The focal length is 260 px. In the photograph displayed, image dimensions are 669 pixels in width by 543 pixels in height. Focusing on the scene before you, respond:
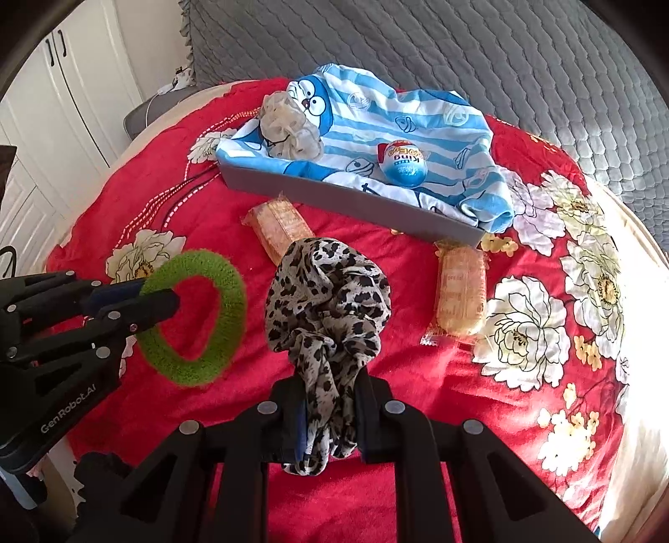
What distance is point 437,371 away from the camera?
0.174 meters

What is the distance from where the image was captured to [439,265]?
211mm

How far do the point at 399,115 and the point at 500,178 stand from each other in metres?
0.195

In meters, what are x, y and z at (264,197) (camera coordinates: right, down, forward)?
(-0.078, -0.100, 0.259)

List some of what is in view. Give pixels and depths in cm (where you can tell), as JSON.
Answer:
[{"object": "chocolate egg", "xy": [406, 163], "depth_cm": 22.8}, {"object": "striped blue cloth", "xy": [418, 125], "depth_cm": 29.4}, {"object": "beige scrunchie", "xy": [289, 128]}, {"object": "grey tray", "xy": [335, 196], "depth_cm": 22.9}, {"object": "leopard scrunchie", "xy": [328, 301], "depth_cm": 11.3}]

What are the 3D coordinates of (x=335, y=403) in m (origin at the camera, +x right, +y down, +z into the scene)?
(0.000, 0.043, 0.088)

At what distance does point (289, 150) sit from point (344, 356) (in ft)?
0.815

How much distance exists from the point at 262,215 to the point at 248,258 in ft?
0.134

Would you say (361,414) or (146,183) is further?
(146,183)

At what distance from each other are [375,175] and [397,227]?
75 mm

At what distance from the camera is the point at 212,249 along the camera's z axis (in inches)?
8.84

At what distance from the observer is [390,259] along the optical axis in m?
0.221

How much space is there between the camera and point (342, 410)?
88mm

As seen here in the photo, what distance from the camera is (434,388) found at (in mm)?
170

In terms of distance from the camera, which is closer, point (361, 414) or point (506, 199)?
point (361, 414)

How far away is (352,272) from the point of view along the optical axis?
11.5 cm

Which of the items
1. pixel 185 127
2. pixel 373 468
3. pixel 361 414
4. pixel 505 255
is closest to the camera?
pixel 361 414

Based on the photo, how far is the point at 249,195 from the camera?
26.1 centimetres
